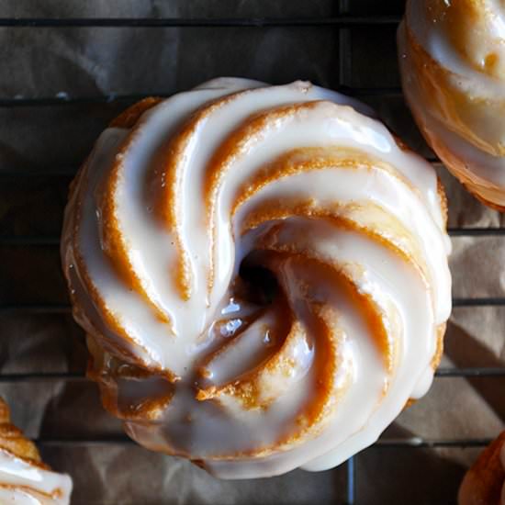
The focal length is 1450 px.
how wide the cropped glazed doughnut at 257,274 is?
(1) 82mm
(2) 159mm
1

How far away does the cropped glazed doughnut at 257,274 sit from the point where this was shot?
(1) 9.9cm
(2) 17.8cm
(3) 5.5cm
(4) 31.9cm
4

